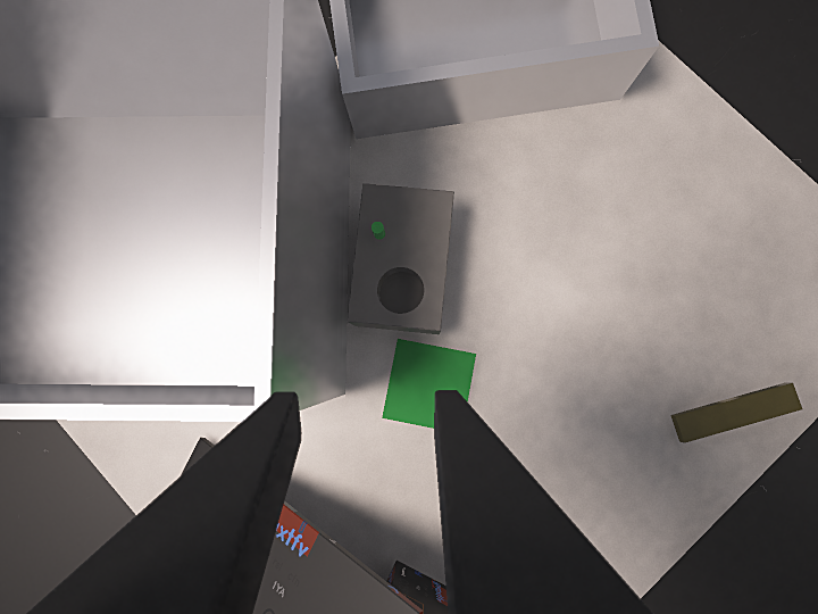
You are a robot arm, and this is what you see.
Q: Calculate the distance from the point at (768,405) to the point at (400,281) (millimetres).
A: ~215 millimetres
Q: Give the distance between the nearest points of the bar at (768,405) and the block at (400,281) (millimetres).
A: ~138 millimetres
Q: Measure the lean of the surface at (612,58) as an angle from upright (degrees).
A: ~1 deg
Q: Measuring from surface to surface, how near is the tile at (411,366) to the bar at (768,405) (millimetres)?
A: ~114 millimetres
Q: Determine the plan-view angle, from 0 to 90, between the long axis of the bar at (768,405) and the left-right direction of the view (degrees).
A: ~16 deg
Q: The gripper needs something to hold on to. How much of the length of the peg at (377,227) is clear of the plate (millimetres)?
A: ~13 millimetres
